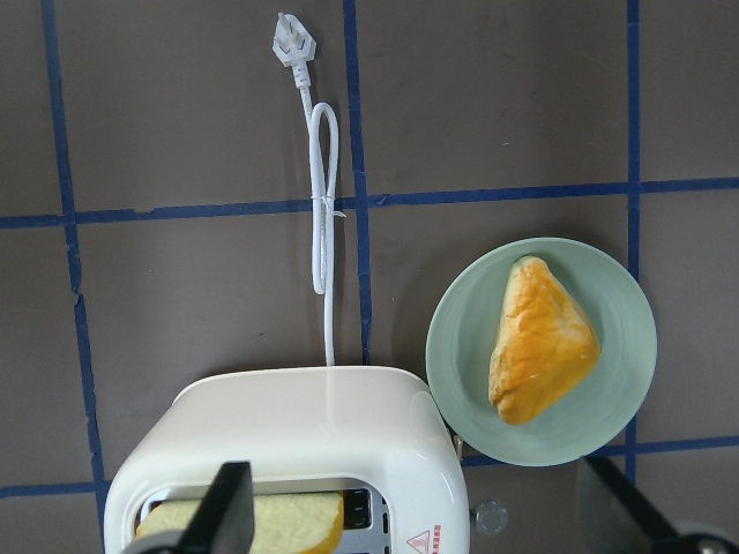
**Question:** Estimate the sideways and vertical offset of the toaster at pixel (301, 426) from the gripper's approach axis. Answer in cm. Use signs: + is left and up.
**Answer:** 5.9, -5.6

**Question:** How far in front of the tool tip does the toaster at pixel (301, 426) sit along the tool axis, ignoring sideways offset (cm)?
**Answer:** 18.5

